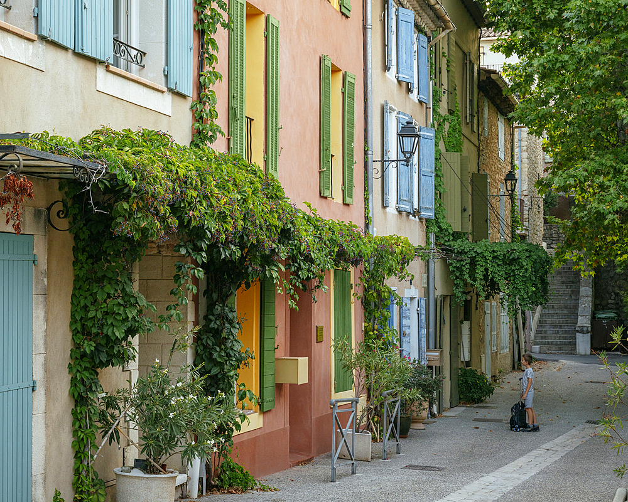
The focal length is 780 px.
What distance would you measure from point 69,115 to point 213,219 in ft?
4.49

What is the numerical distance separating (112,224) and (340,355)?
21.5ft

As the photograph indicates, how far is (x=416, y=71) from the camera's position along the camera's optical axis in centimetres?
1573

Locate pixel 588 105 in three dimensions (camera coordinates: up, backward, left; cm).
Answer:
(253, -1352, -475)

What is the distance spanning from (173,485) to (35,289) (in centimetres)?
188

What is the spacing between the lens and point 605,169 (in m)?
13.5

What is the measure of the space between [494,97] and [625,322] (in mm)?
11720

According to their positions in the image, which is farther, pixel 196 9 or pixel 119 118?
pixel 196 9

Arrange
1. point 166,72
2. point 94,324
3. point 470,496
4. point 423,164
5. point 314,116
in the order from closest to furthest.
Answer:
point 94,324, point 166,72, point 470,496, point 314,116, point 423,164

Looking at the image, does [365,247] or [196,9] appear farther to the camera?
[365,247]

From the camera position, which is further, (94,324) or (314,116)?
(314,116)

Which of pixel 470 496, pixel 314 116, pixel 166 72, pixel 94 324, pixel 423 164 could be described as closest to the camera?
pixel 94 324

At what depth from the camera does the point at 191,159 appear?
6406 mm

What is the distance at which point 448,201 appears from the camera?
17.0m

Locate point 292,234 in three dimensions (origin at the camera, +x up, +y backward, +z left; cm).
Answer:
(17, -802, 22)

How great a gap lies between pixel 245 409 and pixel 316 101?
171 inches

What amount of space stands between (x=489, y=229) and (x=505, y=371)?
5.44 metres

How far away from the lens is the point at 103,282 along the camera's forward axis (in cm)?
600

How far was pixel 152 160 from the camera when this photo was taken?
18.7 ft

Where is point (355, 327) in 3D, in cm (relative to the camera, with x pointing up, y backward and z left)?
(-123, -1252, -66)

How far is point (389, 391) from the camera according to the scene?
10.8 m

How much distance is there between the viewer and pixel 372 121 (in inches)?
509

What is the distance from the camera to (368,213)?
42.0ft
